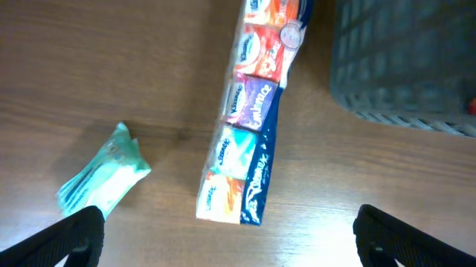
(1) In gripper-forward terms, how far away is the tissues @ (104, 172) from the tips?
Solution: 0.134 meters.
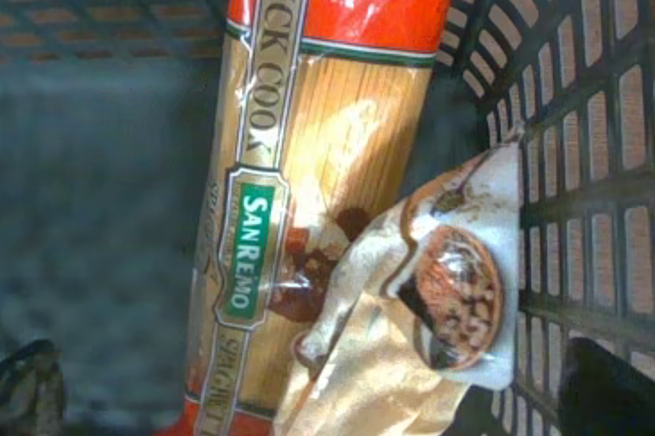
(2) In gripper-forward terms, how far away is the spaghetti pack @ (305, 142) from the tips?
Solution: 0.122 meters.
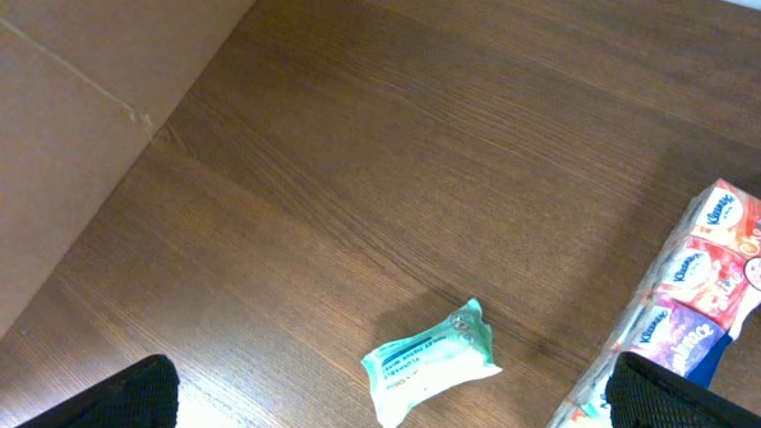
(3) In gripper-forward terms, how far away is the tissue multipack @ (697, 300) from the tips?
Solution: 0.178 meters.
